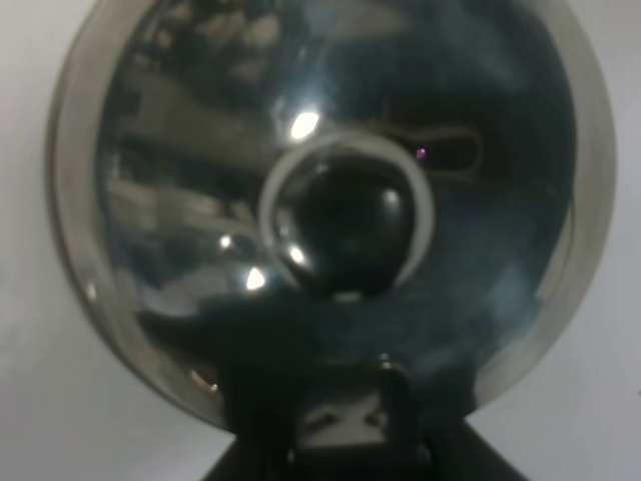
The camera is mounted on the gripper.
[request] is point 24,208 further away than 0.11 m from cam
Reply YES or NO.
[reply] YES.
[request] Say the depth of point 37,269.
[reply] Around 0.192 m.
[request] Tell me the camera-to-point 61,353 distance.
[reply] Around 0.211 m.
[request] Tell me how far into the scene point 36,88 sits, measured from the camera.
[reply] Around 0.170 m.
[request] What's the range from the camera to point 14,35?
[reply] Around 0.161 m.
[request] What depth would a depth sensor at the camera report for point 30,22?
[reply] Around 0.163 m.
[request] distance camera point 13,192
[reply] Around 0.177 m.
